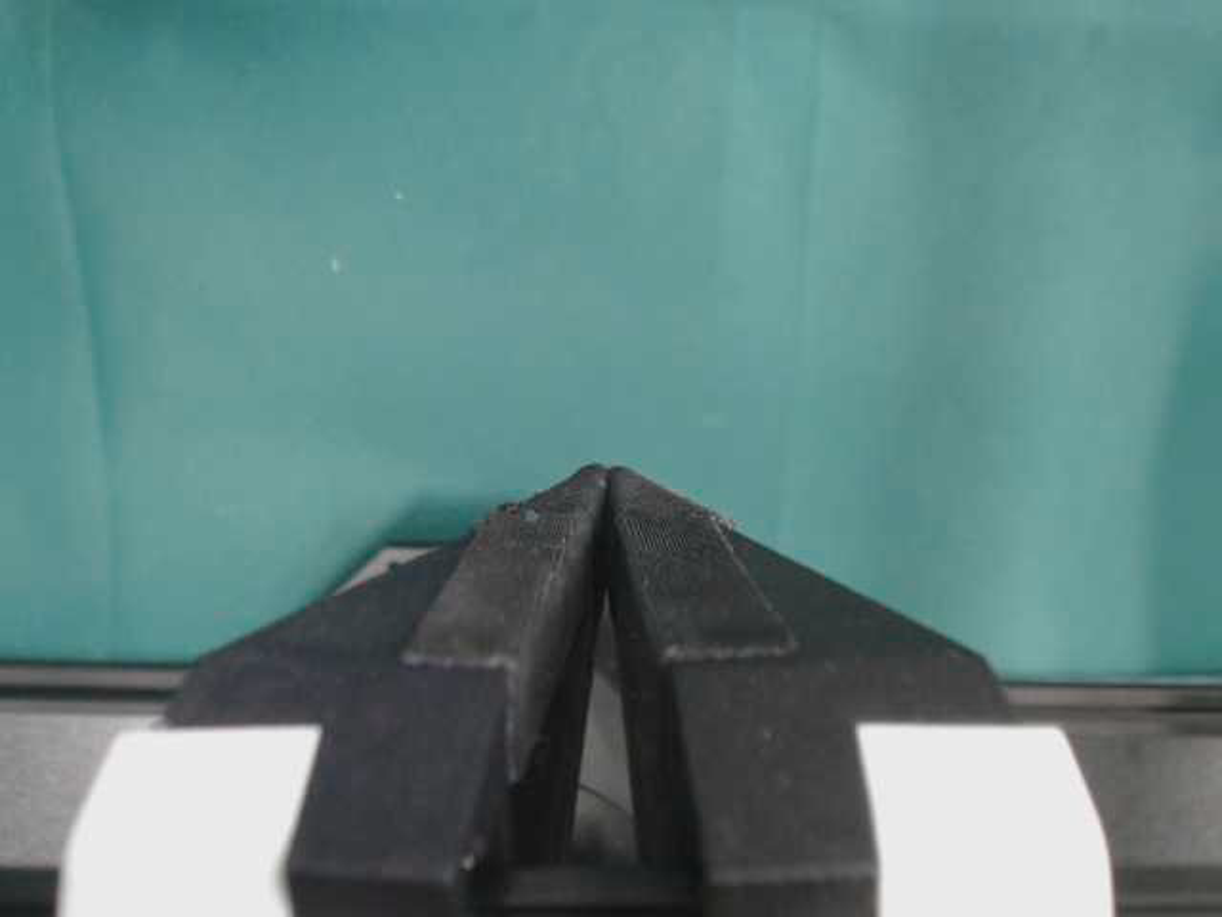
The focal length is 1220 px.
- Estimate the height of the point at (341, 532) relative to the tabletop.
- Its height is 0.000 m.
